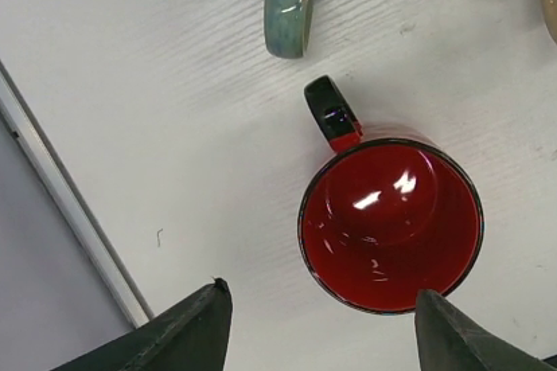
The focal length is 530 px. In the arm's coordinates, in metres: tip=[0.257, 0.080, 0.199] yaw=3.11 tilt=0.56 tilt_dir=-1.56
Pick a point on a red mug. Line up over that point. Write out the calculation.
Red mug: at (390, 226)
Where the gripper would land: (341, 170)
Gap right in the image ≈ 0.031 m
Gap up in the image ≈ -0.036 m
Image right, in the arm's axes = (cos(yaw), sin(yaw)) = (cos(3.11), sin(3.11)) = (-1.000, 0.032)
Image up, in the arm's axes = (-sin(yaw), cos(yaw)) = (-0.032, -1.000)
Move = gap right × image right + gap up × image up = 0.031 × (-1.000, 0.032) + (-0.036) × (-0.032, -1.000) = (-0.030, 0.037) m
New position = tip + move = (0.257, 0.080) + (-0.030, 0.037) = (0.227, 0.117) m
Length of the move = √((-0.030)² + 0.037²) = 0.048 m
Already lined up (within 0.02 m)? 0.048 ≥ 0.02, so no
